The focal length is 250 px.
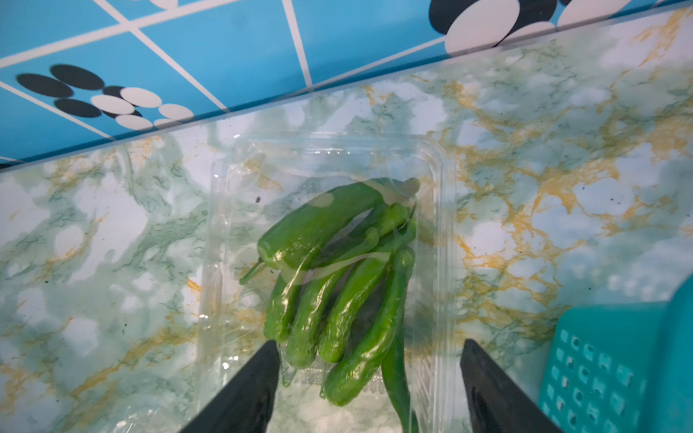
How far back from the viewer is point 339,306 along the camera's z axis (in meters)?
0.14

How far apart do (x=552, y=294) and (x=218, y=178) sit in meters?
0.26

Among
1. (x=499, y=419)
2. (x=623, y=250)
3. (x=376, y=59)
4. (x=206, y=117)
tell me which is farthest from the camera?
(x=206, y=117)

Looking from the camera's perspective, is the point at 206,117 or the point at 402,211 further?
the point at 206,117

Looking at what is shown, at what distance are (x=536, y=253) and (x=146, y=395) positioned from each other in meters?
0.30

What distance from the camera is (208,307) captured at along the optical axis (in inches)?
7.83

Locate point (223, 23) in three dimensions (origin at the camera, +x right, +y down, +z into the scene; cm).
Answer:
(-8.3, -12.3, 17.3)

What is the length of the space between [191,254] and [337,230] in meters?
0.13

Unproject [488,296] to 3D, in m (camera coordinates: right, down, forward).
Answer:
(0.099, 0.052, 0.167)

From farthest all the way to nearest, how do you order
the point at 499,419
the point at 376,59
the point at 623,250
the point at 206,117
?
the point at 206,117, the point at 376,59, the point at 623,250, the point at 499,419

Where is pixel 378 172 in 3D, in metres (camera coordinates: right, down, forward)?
(0.025, -0.032, 0.188)

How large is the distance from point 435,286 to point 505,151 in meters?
0.10

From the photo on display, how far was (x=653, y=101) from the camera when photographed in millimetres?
163

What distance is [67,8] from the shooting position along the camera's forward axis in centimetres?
15.7

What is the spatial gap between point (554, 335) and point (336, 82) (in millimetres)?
248

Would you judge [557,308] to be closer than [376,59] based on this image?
Yes

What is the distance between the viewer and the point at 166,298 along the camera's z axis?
20.5 centimetres

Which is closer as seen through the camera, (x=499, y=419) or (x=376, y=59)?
(x=499, y=419)

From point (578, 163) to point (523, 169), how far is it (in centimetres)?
3.8

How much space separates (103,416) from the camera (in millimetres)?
204

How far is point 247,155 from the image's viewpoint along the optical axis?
20.7cm

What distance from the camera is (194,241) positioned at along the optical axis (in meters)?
0.21

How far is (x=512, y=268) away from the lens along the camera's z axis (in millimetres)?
167
